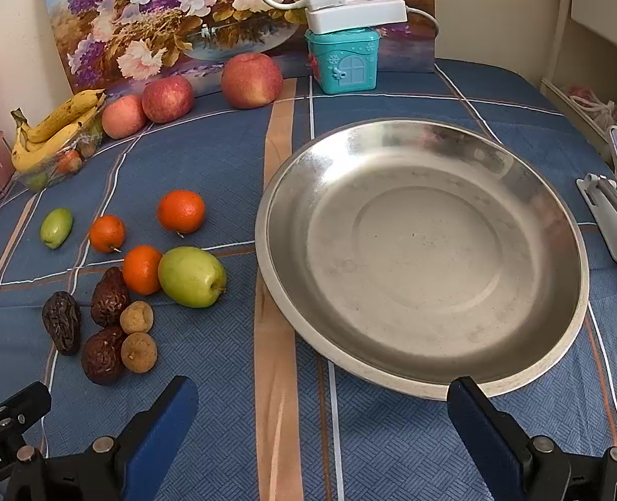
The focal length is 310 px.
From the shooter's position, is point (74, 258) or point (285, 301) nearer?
point (285, 301)

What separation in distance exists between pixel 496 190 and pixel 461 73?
0.997 ft

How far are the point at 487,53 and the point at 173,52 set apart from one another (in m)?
0.53

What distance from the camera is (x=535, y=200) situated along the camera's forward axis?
0.20 m

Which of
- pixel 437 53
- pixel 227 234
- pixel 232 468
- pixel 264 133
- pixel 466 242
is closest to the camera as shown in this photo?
pixel 232 468

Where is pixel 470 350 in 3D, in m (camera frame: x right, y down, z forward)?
(0.098, 0.058, 0.161)

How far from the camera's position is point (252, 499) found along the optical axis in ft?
0.41

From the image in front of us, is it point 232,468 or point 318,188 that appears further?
point 318,188

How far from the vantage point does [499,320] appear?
16.9cm

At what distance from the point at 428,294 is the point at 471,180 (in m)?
0.12

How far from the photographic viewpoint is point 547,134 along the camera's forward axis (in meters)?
0.29

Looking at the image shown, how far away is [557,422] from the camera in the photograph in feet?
0.40

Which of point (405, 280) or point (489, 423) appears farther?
point (405, 280)

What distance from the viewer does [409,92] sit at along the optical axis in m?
0.35

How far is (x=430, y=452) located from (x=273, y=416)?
9.0 cm

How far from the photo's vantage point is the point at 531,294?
0.17 metres

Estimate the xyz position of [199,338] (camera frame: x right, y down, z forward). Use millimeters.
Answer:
(-73, 56, 190)

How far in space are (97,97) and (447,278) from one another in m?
0.49

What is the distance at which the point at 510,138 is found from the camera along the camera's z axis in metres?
0.28

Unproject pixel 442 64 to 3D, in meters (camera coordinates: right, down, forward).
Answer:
(0.218, -0.322, 0.420)

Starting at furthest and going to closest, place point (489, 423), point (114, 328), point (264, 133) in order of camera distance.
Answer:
point (264, 133) → point (114, 328) → point (489, 423)

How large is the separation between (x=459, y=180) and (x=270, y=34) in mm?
333

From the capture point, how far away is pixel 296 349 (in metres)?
0.18
